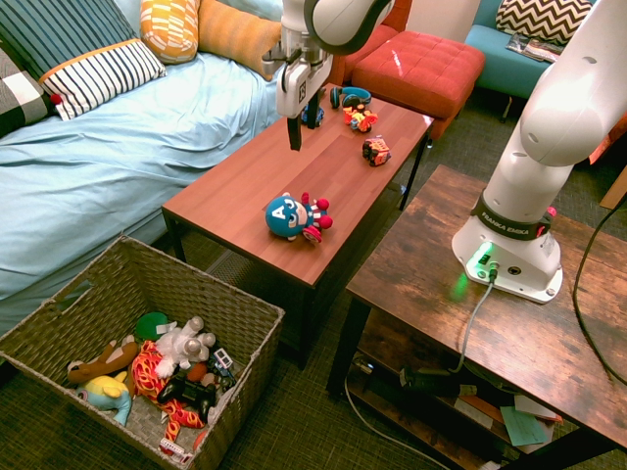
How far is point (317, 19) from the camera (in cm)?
50.3
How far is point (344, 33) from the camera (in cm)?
50.5
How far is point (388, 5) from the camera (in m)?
0.558
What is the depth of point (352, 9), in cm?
48.4
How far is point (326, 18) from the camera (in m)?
0.497
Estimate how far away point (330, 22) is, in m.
0.498
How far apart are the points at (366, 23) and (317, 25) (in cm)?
6.4
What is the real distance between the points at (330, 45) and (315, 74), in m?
0.180
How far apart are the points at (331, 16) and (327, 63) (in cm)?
25.9
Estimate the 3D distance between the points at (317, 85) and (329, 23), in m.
0.229
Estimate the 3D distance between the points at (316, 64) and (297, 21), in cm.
8.0
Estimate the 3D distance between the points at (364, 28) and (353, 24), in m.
0.017
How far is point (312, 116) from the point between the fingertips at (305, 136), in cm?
4.7
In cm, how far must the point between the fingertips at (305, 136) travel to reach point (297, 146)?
5.0
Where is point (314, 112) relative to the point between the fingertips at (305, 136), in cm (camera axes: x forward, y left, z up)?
-0.3, -2.0, 5.0
